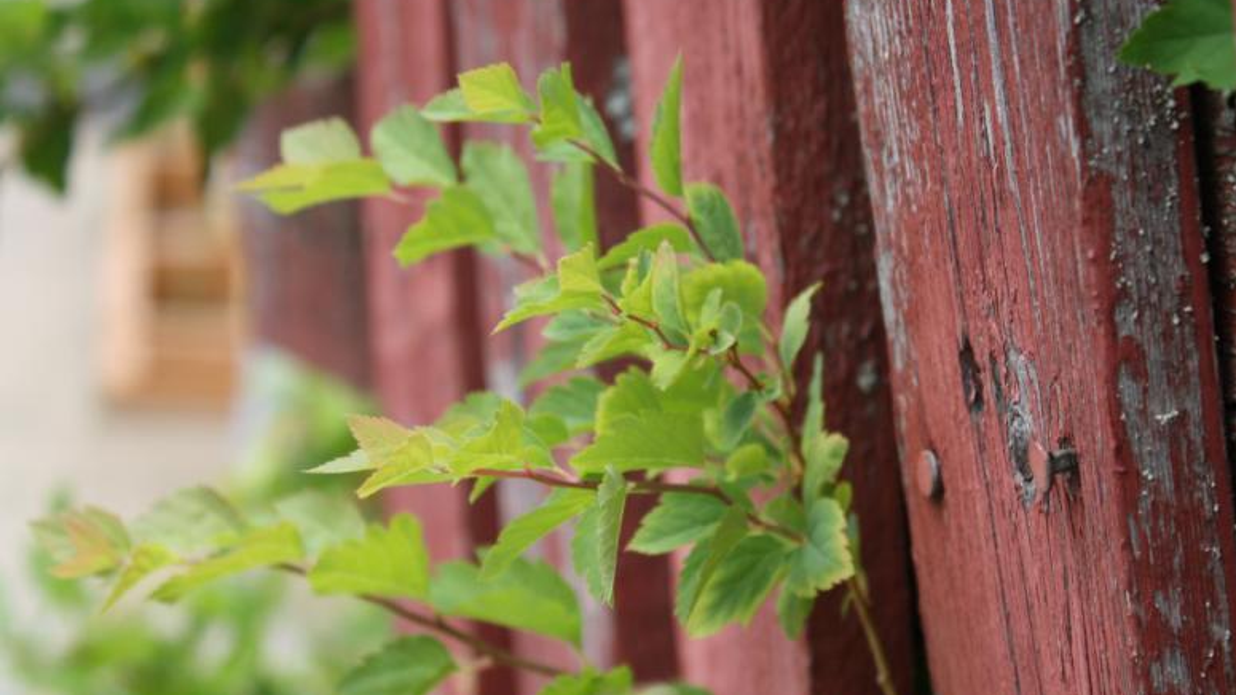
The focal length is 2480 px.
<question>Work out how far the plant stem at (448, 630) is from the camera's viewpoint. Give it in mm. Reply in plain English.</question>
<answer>The plant stem at (448, 630) has a depth from the camera of 537 millimetres.</answer>
